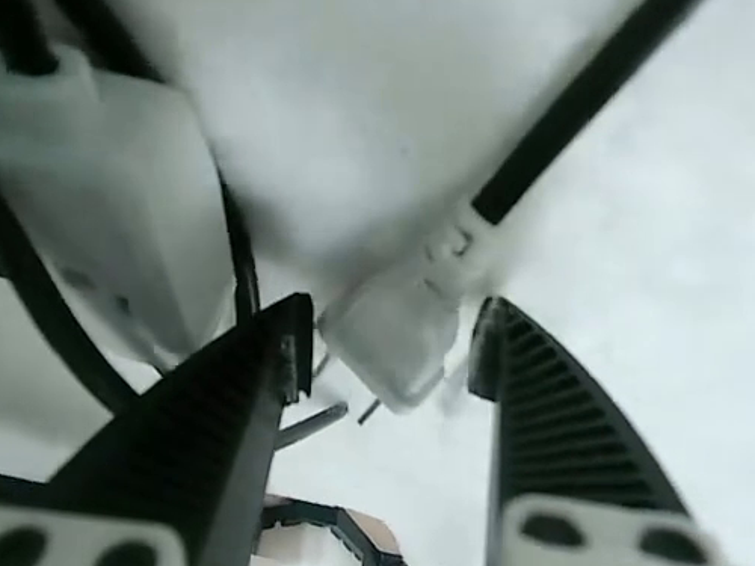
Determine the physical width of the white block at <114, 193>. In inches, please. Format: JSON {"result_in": 1.1}
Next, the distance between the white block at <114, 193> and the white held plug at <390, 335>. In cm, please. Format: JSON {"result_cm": 5.4}
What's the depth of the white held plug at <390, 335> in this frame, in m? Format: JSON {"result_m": 0.117}
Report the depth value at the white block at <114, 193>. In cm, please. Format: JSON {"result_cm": 8.4}
